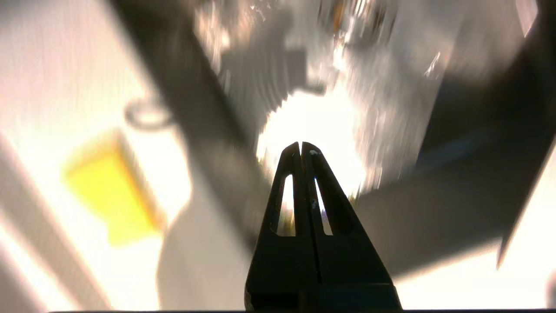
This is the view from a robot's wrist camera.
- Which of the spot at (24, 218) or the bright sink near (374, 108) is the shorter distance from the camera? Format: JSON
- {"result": "spot at (24, 218)"}
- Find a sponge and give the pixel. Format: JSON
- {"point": [110, 196]}
